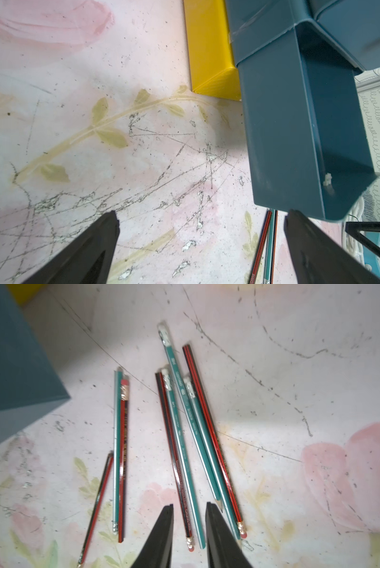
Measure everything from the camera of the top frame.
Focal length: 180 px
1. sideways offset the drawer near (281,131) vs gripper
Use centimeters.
right by 6.4 centimeters
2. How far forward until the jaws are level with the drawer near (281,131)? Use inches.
around 2.5 inches
